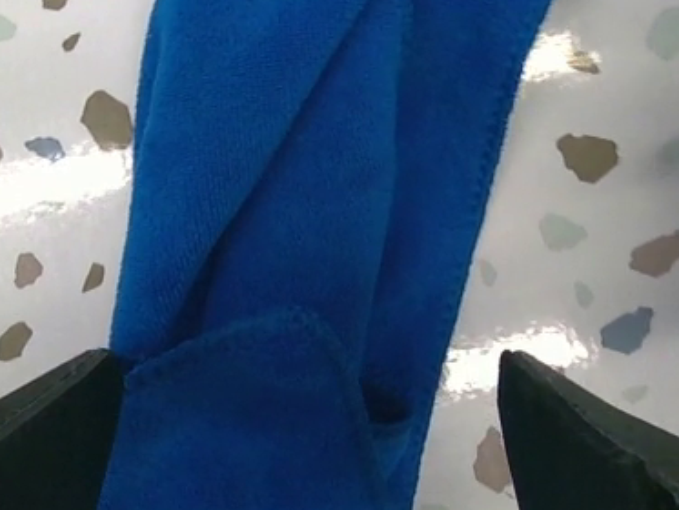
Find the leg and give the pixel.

not found

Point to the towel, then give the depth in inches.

(297, 173), 7.2 inches

